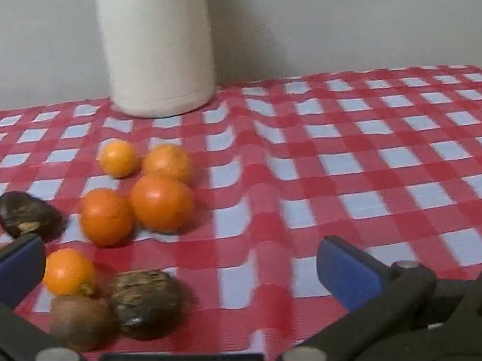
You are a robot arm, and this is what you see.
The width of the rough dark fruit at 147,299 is 4cm.
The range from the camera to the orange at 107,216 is 27cm.
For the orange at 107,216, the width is 4cm.
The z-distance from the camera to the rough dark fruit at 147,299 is 20cm.
